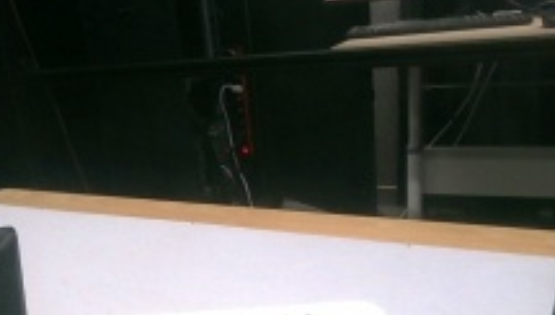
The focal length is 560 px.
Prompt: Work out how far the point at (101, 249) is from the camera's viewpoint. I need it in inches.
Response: 19.0

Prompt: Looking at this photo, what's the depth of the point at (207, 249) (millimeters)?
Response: 466

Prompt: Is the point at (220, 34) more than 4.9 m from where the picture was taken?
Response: nope

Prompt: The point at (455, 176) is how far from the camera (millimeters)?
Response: 1826

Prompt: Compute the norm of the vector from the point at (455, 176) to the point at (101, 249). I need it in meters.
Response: 1.520

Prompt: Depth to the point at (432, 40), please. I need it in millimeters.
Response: 1231

